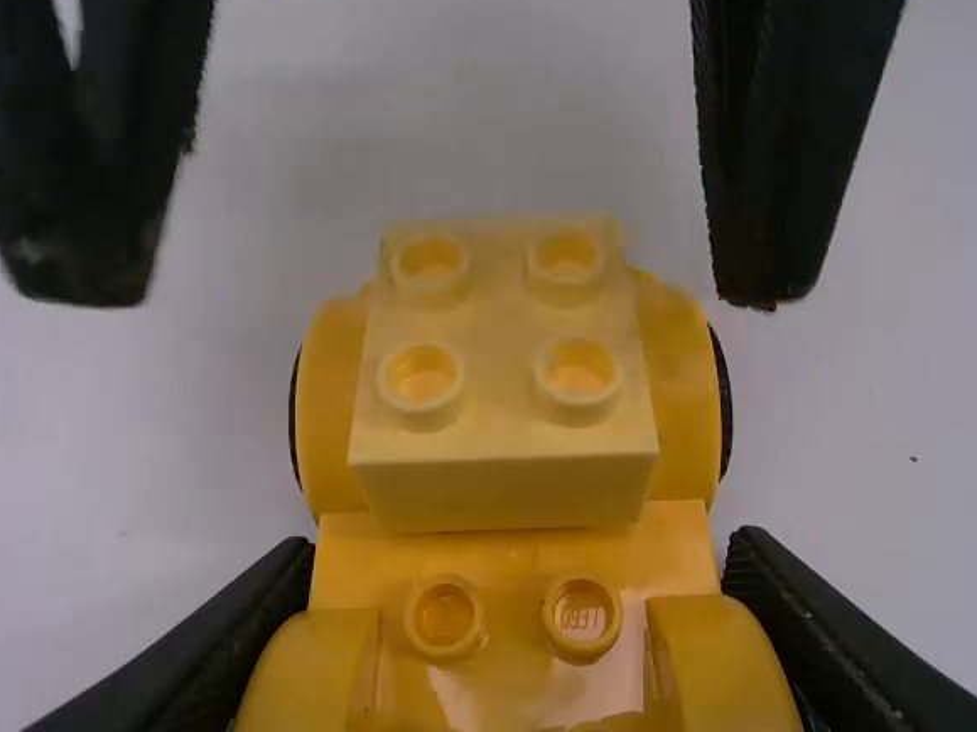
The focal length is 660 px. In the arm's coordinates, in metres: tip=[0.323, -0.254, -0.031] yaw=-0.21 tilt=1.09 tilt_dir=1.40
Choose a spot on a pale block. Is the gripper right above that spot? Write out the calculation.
Pale block: pixel (505, 488)
Spot straight below the gripper: (522, 572)
Error right in the image ≈ 0.001 m
Error up in the image ≈ 0.000 m
Image right, in the arm's axes = (cos(yaw), sin(yaw)) = (cos(-0.21), sin(-0.21)) = (0.978, -0.208)
Image up, in the arm's axes = (-sin(yaw), cos(yaw)) = (0.208, 0.978)
Move = error right · image right + error up · image up = 0.001 · (0.978, -0.208) + 0.000 · (0.208, 0.978) = (0.001, 0.000) m
Goal = tip + move = (0.323, -0.254) + (0.001, 0.000) = (0.324, -0.254) m
Length of the move = √(0.001² + 0.000²) = 0.001 m
Lined up (within 0.02 m)? 0.001 < 0.02, so yes
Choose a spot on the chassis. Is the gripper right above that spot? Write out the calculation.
Chassis: pixel (505, 557)
Spot straight below the gripper: (522, 572)
Error right in the image ≈ 0.000 m
Error up in the image ≈ -0.003 m
Image right, in the arm's axes = (cos(yaw), sin(yaw)) = (cos(-0.21), sin(-0.21)) = (0.978, -0.208)
Image up, in the arm's axes = (-sin(yaw), cos(yaw)) = (0.208, 0.978)
Move = error right · image right + error up · image up = 0.000 · (0.978, -0.208) + (-0.003) · (0.208, 0.978) = (-0.001, -0.003) m
Goal = tip + move = (0.323, -0.254) + (-0.001, -0.003) = (0.322, -0.257) m
Length of the move = √((-0.001)² + (-0.003)²) = 0.003 m
Lined up (within 0.02 m)? 0.003 < 0.02, so yes
